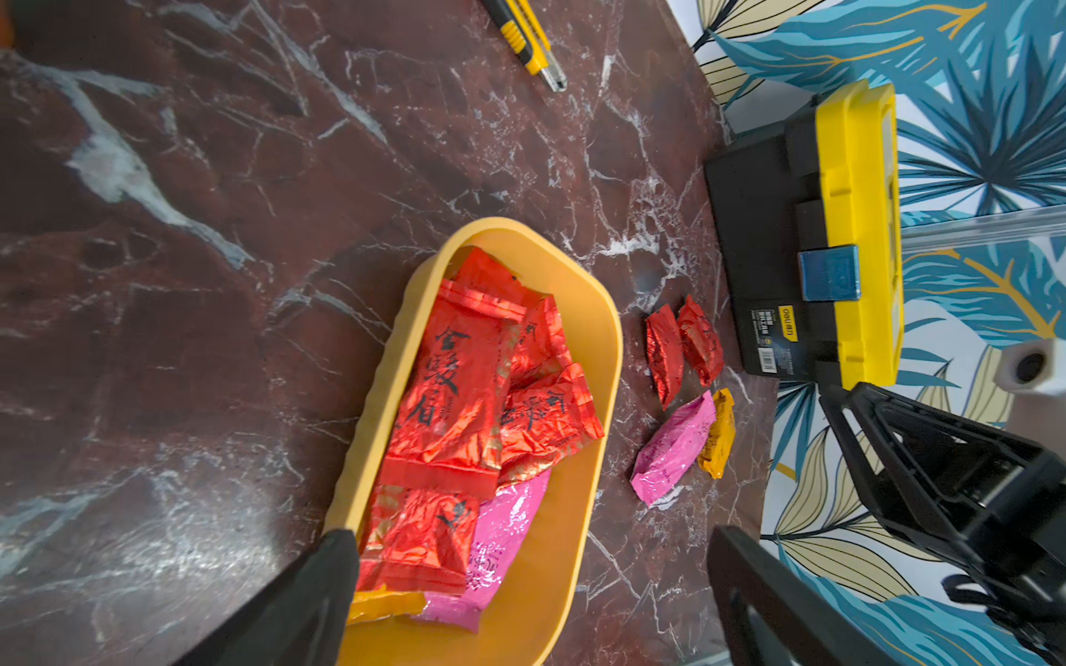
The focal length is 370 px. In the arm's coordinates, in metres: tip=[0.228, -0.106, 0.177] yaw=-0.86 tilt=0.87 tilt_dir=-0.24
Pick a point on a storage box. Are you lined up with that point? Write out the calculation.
Storage box: at (523, 618)
Going straight down, the gripper lands at: (377, 452)
Error right in the picture ≈ 0.101 m
Error up in the picture ≈ -0.131 m
Picture right, in the arm's axes = (cos(yaw), sin(yaw)) = (cos(-0.86), sin(-0.86)) = (0.652, -0.758)
Picture up, in the arm's axes = (-sin(yaw), cos(yaw)) = (0.758, 0.652)
Move = error right × picture right + error up × picture up = 0.101 × (0.652, -0.758) + (-0.131) × (0.758, 0.652) = (-0.033, -0.162) m
Goal = tip + move = (0.228, -0.106) + (-0.033, -0.162) = (0.195, -0.268) m
Distance to move = √((-0.033)² + (-0.162)²) = 0.165 m
Lined up (within 0.02 m)? 0.165 ≥ 0.02, so no
